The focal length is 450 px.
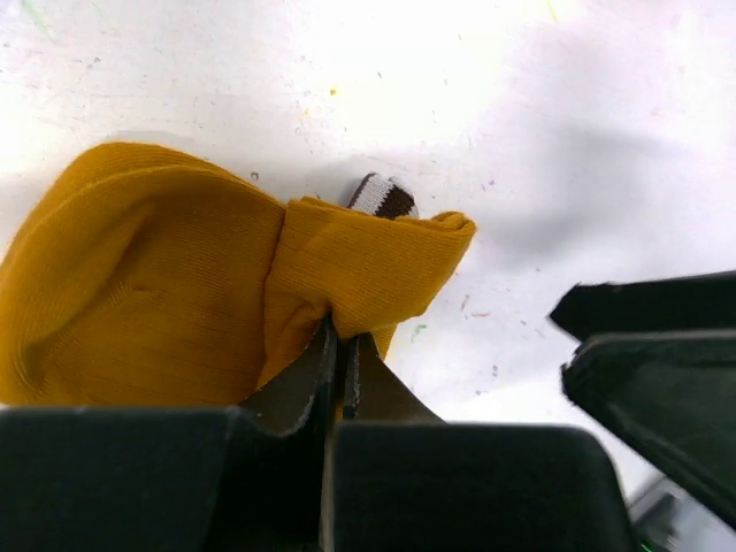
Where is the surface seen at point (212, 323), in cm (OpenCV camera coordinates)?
(-4.7, 1.4, 13.7)

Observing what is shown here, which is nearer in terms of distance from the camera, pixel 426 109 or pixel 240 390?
pixel 240 390

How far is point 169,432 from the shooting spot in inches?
1.30

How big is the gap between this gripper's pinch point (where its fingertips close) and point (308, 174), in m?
0.059

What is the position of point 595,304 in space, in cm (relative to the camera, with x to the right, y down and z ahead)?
(7.1, 0.8, 13.9)

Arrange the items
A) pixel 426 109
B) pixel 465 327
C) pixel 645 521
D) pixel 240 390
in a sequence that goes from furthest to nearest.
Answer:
pixel 645 521 → pixel 465 327 → pixel 426 109 → pixel 240 390

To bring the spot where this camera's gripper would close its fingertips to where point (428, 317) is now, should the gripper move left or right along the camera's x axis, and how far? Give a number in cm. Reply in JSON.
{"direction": "right", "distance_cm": 3.5}

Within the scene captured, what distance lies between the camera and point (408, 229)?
127 millimetres

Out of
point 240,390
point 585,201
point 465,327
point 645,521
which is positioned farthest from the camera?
point 645,521

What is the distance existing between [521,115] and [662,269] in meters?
0.233

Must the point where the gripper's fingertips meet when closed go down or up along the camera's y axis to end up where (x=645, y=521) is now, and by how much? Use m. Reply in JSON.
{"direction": "down", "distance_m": 0.221}

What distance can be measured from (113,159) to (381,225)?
72 mm

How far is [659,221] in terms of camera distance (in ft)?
1.153

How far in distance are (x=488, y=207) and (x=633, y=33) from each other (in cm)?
16.8

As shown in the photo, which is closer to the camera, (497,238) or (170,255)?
(170,255)

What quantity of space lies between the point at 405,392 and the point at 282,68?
11.7 centimetres

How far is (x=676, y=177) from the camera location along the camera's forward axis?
35.6cm

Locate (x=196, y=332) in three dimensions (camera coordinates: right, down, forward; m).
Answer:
(-0.051, 0.016, 0.134)

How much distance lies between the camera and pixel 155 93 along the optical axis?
128mm

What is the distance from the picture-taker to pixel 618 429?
8.3 cm

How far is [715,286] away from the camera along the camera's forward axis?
12.7 cm

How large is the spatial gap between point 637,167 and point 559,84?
4.51 inches

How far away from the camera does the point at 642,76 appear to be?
0.968ft

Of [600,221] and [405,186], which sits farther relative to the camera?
[600,221]

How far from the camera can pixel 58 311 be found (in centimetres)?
10.6

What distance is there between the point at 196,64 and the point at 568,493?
5.70 inches

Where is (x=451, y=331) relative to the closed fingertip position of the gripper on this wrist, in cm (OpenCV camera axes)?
(4.8, 0.9, 7.4)
